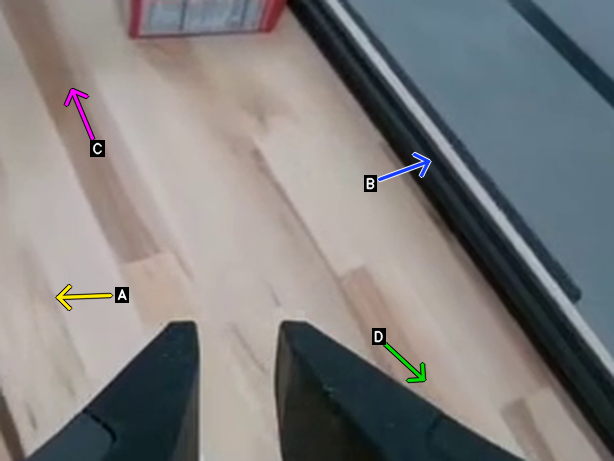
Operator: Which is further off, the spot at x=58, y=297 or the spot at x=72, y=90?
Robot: The spot at x=72, y=90 is further away.
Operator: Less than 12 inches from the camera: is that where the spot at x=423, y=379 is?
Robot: No
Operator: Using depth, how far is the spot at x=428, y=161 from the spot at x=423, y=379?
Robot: About 6.5 inches.
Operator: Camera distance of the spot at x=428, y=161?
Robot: 21.5 inches.
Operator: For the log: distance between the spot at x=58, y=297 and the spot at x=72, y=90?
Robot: About 6.9 inches.
